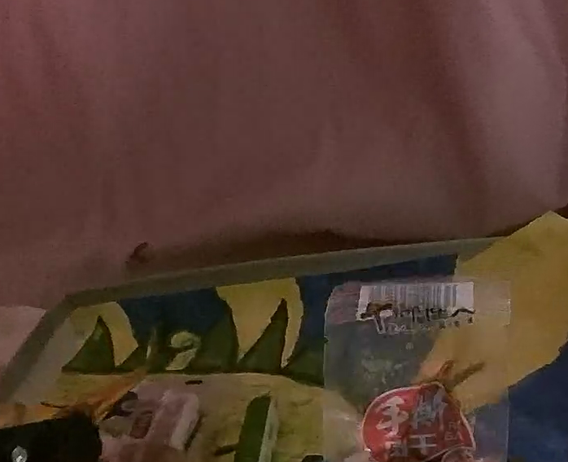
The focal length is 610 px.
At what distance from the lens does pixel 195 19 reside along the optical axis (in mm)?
495

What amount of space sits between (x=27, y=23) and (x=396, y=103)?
364 mm

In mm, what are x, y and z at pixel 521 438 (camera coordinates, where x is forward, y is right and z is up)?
(239, 102, -90)

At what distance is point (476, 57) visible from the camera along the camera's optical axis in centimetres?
35.3

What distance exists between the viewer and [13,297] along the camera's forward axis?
477 mm

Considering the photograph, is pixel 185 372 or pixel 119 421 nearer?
pixel 119 421

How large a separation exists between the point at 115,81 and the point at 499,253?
1.246 feet

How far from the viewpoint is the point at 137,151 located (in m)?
0.55

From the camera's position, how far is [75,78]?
1.788ft

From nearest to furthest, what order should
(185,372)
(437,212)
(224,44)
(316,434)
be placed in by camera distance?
(316,434) < (185,372) < (437,212) < (224,44)

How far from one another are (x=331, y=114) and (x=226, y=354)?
19.5 centimetres

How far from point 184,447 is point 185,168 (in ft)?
1.00

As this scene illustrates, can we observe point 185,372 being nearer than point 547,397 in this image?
No

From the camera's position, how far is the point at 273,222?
0.45 m

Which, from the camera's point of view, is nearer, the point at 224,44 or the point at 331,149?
the point at 331,149

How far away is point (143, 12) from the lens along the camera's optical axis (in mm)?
511

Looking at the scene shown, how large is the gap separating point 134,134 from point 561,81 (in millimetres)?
366

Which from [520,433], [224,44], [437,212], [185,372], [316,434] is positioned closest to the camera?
[520,433]

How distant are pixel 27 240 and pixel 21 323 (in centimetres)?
17.3

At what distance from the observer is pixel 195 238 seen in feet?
1.56

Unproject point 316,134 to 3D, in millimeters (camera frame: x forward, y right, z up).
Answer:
(457, 23, 72)

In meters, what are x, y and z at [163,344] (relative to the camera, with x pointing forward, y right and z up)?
(0.385, -0.079, -0.070)

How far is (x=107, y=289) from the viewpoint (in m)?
0.42
